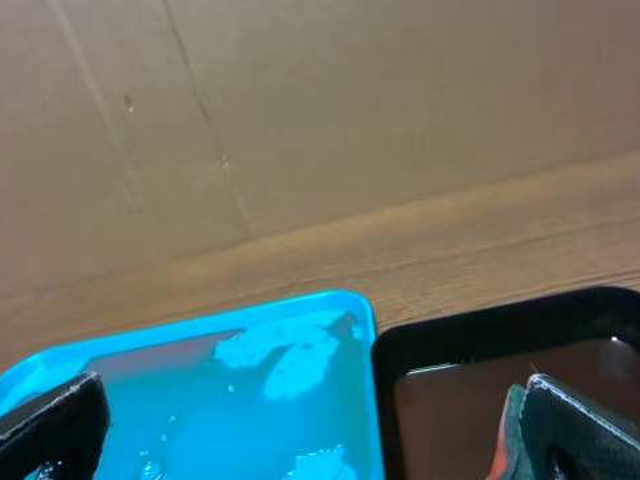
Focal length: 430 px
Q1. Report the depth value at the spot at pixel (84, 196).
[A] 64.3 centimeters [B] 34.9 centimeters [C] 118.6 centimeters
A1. [A]

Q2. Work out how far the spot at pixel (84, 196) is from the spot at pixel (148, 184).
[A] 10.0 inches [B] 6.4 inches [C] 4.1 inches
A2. [C]

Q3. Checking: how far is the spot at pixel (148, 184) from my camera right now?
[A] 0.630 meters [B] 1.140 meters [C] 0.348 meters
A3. [A]

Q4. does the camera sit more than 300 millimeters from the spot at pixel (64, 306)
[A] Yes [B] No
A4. [A]

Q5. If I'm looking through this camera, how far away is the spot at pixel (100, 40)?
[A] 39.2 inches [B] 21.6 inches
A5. [B]

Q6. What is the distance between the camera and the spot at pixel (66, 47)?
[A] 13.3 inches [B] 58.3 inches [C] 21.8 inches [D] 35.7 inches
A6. [C]

